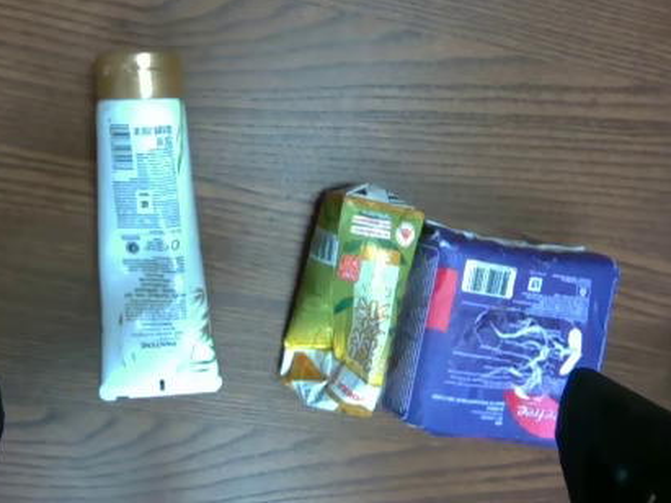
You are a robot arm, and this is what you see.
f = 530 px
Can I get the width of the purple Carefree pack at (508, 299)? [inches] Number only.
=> 5.2
